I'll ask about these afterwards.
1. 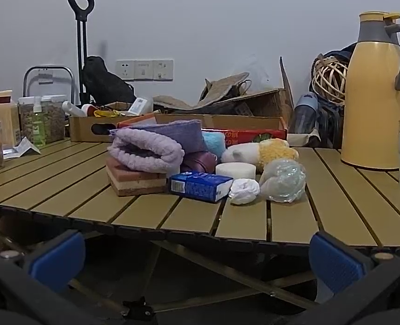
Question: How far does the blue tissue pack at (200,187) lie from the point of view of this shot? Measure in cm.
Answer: 45.1

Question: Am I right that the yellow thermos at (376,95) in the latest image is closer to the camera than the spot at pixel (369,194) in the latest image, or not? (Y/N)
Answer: N.

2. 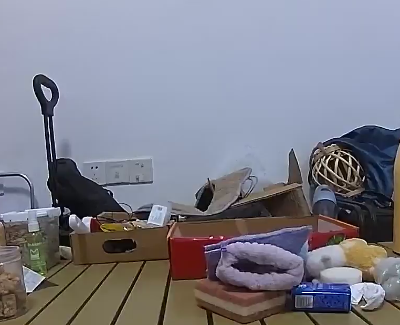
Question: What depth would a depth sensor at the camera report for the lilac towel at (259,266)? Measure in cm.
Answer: 45.3

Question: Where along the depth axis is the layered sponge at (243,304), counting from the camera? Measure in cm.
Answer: 41.8

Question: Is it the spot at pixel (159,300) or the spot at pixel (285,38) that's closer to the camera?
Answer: spot at pixel (159,300)

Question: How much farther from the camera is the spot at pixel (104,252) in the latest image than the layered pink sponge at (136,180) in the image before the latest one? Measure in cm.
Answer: 32.8

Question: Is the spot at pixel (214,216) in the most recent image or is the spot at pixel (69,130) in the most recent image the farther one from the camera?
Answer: spot at pixel (69,130) in the most recent image

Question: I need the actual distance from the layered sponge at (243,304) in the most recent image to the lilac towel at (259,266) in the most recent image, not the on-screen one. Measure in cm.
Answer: 5.5

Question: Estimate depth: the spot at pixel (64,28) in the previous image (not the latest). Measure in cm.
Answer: 143.7

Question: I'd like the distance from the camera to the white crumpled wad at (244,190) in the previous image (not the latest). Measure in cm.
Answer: 43.6

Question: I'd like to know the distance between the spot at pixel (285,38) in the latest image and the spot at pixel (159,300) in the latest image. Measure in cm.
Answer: 122.4

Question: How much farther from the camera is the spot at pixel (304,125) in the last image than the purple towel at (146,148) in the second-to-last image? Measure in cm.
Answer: 98.0

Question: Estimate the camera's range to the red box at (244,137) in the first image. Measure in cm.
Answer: 62.2

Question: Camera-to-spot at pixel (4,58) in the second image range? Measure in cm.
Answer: 140.6

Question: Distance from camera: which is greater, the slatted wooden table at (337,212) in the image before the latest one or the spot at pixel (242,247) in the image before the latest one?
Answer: slatted wooden table at (337,212) in the image before the latest one

